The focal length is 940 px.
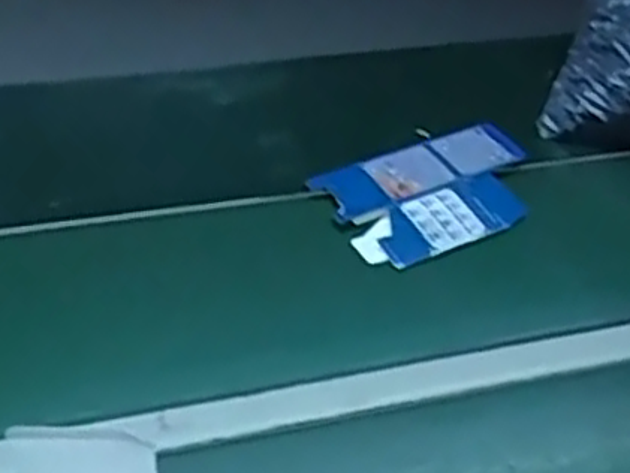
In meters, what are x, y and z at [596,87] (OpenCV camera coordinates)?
(0.317, -0.168, 1.025)

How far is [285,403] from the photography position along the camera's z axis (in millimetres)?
768

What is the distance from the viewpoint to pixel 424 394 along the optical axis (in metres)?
0.780

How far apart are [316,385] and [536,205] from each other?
0.326m

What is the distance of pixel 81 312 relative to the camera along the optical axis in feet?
3.049

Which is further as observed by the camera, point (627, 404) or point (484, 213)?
point (484, 213)

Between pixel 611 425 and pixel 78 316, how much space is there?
0.506 metres

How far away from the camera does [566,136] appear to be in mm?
1042

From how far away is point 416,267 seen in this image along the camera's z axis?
88.9cm

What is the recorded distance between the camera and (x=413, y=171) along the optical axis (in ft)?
3.194

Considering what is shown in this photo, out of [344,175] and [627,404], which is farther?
[344,175]

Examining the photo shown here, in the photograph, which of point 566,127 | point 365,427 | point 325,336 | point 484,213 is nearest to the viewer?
point 365,427

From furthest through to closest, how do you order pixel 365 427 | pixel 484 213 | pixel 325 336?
pixel 484 213, pixel 325 336, pixel 365 427

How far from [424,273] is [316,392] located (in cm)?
17.1

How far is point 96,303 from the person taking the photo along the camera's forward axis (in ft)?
3.046

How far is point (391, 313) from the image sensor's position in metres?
0.848

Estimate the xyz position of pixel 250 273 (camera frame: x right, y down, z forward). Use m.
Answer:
(-0.061, 0.035, 0.919)

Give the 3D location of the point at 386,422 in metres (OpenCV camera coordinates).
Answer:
(0.059, 0.152, 0.769)

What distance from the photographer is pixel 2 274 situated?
0.917m

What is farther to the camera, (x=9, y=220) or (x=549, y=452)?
(x=9, y=220)

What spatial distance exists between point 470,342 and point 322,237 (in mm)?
186

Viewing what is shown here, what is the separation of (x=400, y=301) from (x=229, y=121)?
0.334m

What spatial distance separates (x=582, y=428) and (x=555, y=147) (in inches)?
14.67
